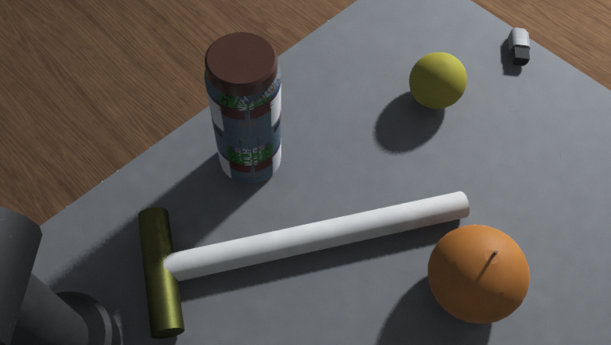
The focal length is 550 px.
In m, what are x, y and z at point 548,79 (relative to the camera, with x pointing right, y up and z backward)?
(0.270, 0.104, -0.617)

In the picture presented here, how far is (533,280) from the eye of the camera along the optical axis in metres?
0.50

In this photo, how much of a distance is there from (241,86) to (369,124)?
0.20 m

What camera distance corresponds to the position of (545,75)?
62.0cm

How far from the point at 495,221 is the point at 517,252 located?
0.09 meters

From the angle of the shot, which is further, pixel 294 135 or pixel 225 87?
pixel 294 135

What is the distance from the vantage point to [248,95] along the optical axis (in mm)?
418

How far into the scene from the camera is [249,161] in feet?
1.62

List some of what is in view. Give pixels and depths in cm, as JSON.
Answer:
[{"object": "ball", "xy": [437, 80], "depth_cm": 54.5}, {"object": "hammer", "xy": [266, 248], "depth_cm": 47.9}, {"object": "plug", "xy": [519, 46], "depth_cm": 62.1}, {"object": "jar", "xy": [245, 104], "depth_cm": 42.4}]

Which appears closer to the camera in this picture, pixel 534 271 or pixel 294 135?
pixel 534 271

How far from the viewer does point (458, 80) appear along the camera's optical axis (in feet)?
1.80

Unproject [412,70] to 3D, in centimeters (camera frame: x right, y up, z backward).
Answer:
(11.0, 10.4, -56.7)

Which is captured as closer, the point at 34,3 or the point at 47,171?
the point at 47,171

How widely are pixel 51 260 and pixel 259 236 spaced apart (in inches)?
7.33

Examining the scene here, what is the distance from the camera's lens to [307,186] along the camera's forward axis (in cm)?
53.8

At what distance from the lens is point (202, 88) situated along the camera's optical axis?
5.503ft

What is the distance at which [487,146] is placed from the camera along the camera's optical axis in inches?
22.42

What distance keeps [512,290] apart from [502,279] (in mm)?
12
